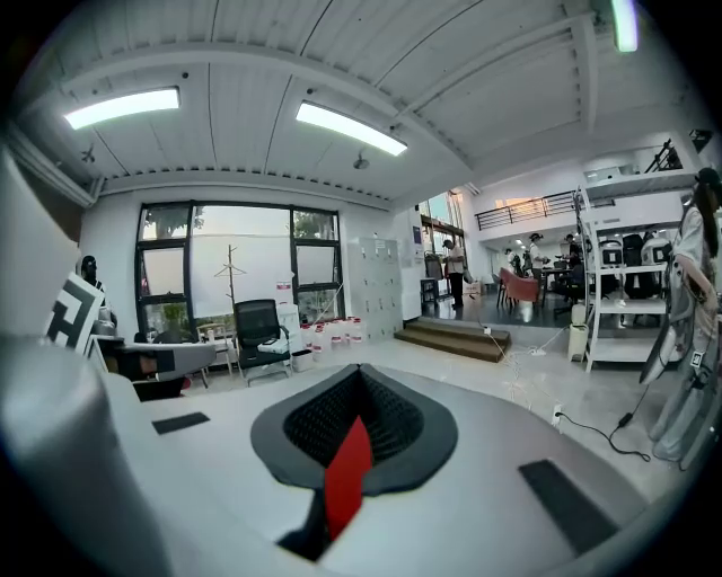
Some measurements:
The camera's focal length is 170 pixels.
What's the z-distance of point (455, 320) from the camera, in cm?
271.4 centimetres.
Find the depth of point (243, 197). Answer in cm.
217.8 centimetres.
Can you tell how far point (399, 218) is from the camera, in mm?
3850 millimetres.
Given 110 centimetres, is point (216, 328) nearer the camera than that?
No.
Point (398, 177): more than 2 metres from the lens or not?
Yes.
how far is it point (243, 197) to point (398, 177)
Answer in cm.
260.4 centimetres.
